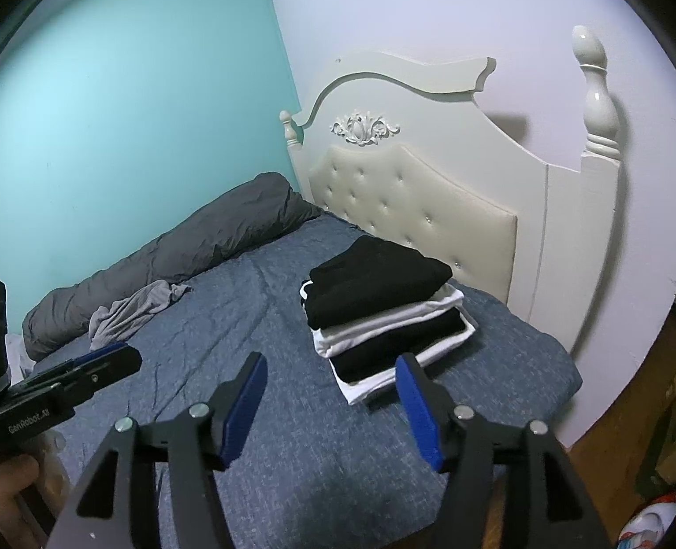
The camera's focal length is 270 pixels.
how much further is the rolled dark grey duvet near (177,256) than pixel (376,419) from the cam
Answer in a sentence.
The depth gap between pixel (376,419) and the farther rolled dark grey duvet near (177,256) is 659 millimetres.
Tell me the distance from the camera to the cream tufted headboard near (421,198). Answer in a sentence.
The camera is separated from the cream tufted headboard near (421,198) by 660 millimetres.
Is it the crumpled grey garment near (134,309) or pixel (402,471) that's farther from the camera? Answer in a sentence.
In terms of distance to the camera, between the crumpled grey garment near (134,309) and pixel (402,471) the larger belongs to the crumpled grey garment near (134,309).
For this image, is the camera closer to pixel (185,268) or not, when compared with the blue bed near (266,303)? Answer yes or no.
No
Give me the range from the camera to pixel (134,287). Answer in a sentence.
Measured from the camera, pixel (134,287) is 971 millimetres away.
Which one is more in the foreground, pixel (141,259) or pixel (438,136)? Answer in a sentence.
Comparing how far pixel (141,259) and pixel (438,136) are from the camera, the nearer is pixel (438,136).
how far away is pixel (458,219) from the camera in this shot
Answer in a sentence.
Seen from the camera, pixel (458,219) lies at a depth of 574 millimetres.
